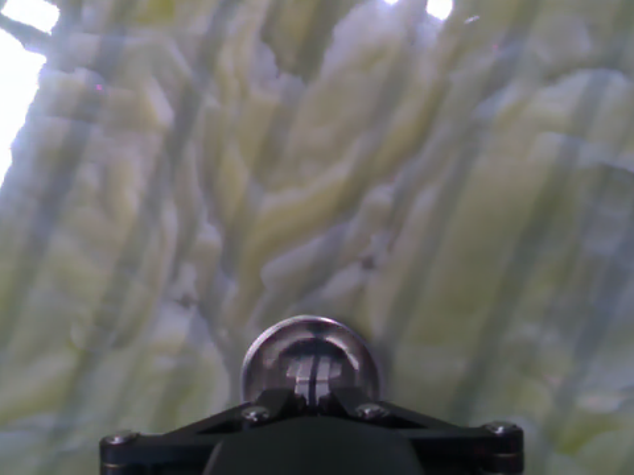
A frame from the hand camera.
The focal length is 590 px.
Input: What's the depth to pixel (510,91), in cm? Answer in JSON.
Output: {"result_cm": 25.3}
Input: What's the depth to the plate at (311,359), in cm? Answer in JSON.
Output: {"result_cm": 25.3}
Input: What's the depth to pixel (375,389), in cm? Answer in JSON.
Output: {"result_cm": 26.0}
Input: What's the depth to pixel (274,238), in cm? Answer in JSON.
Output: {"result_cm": 26.0}
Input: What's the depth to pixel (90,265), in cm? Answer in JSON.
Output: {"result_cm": 26.3}
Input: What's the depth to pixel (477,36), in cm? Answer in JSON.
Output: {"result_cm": 25.2}
